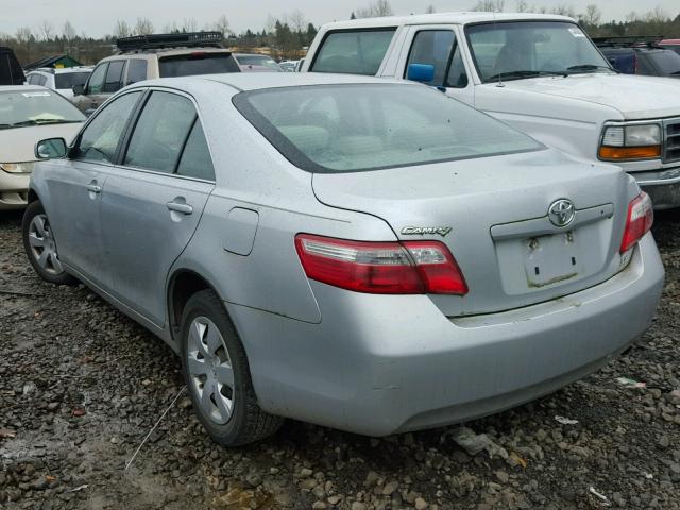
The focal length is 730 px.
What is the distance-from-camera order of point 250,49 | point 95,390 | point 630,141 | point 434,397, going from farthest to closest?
point 250,49, point 630,141, point 95,390, point 434,397

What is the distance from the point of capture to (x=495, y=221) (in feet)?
8.41

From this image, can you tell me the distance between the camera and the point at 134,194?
369 cm

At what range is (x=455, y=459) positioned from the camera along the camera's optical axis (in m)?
3.06

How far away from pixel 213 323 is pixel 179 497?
698mm

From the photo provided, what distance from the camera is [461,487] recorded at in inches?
113

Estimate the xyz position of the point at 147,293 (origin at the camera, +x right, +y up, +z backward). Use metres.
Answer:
(-0.97, -0.19, -3.69)

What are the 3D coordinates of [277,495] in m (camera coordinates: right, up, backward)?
(-0.24, -0.95, -2.88)

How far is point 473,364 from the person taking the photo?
2500 mm

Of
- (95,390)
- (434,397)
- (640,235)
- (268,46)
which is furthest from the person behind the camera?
(268,46)

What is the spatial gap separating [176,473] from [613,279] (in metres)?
1.96

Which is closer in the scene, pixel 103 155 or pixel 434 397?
pixel 434 397

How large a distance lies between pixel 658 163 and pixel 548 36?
203 cm

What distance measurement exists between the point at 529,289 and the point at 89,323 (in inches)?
122

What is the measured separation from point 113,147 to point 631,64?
9.32 m

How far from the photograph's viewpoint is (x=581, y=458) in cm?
306

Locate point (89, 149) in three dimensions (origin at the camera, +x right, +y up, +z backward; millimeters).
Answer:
(-1551, 655, -4551)

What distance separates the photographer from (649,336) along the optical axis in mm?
4297

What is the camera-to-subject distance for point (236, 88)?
3.46 meters

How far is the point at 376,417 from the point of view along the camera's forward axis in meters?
2.50

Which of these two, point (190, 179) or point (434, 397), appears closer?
point (434, 397)

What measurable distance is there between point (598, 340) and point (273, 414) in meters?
1.30

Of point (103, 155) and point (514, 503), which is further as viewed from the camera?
point (103, 155)
